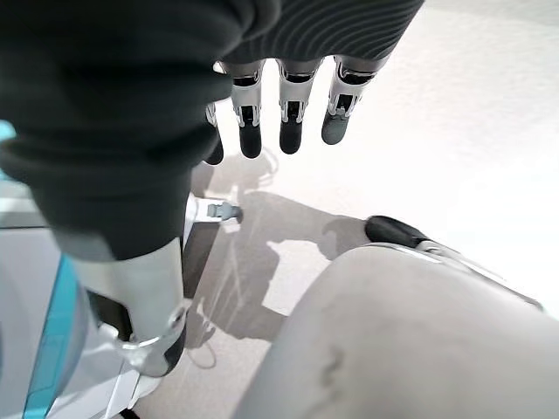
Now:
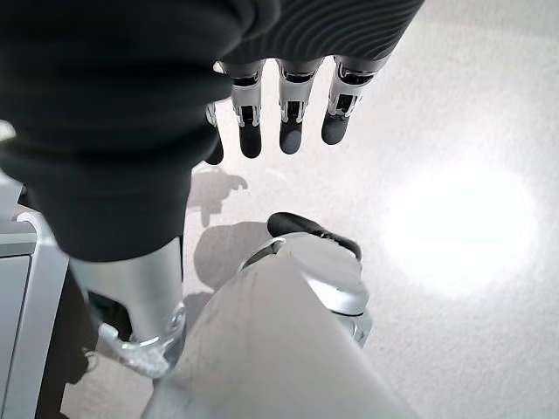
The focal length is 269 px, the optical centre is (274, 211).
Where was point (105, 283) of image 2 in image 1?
on the gripper
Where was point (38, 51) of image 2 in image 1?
on the gripper
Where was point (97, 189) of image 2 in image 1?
on the gripper
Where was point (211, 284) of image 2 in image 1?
hidden
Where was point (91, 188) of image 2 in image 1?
on the gripper
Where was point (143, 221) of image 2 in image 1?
on the gripper
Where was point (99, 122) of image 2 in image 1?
on the gripper
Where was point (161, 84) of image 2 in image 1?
on the gripper
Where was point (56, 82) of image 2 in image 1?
on the gripper
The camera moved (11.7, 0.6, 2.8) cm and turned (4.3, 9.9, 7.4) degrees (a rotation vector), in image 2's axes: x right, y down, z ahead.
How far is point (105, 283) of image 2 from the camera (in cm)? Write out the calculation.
Match in image 1: it moves with the camera, so can't triangulate
Estimated depth ≈ 6.1 cm
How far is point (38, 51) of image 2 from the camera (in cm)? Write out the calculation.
Match in image 1: it moves with the camera, so can't triangulate
Estimated depth ≈ 3.8 cm
